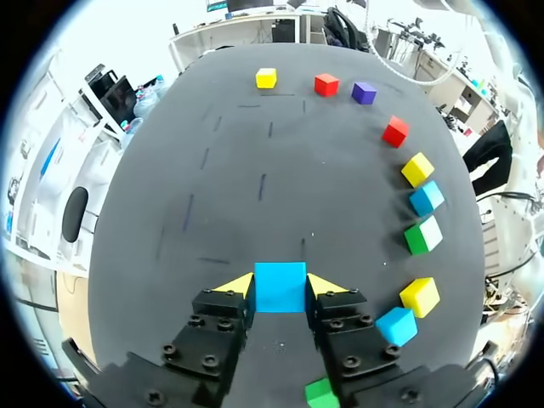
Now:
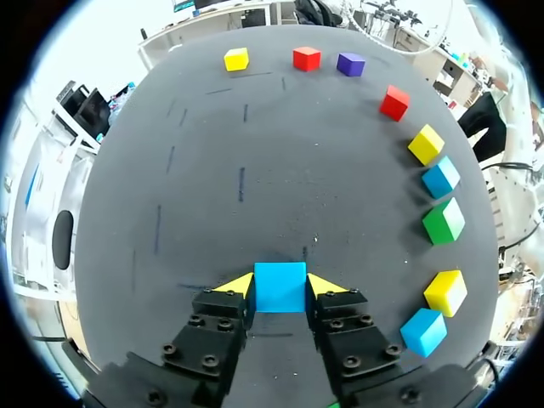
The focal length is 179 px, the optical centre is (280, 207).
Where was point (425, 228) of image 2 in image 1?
[406, 239]
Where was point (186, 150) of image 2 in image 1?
[219, 153]
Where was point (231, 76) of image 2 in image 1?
[261, 93]
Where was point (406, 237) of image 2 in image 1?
[388, 246]
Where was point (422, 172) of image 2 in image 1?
[409, 193]
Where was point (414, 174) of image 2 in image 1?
[402, 194]
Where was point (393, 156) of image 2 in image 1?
[386, 178]
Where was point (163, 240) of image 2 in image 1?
[192, 221]
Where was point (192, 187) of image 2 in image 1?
[222, 183]
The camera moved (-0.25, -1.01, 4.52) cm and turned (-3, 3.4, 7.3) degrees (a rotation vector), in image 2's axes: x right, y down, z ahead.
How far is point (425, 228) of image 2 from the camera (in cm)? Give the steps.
Same point in image 1: (406, 239)
Lens distortion: too large to triangulate
Estimated depth ≈ 12.8 cm
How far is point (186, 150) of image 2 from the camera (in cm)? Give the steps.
Same point in image 1: (219, 153)
Lens distortion: too large to triangulate
Estimated depth ≈ 16.4 cm
